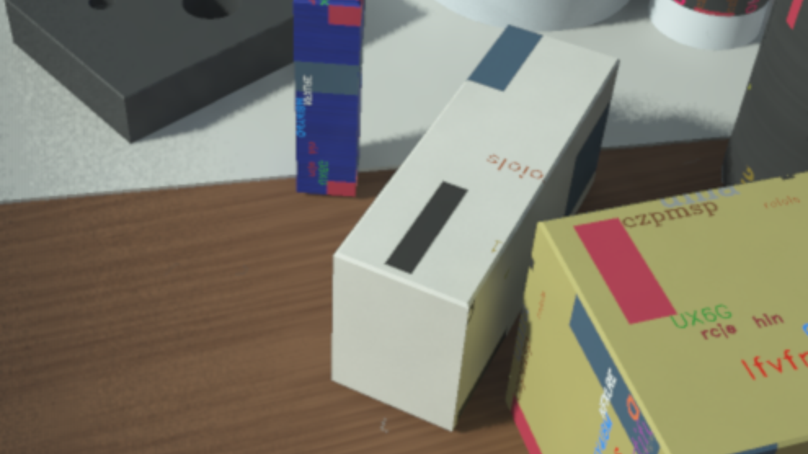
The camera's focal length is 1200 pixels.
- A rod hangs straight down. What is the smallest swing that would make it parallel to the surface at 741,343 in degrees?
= 90
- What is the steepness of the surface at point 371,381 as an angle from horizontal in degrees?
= 90
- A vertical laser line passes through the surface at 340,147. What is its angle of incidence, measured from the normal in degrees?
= 90
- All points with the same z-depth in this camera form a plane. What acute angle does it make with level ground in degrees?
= 46
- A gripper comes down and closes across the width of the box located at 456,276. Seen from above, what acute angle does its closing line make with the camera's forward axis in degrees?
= 64
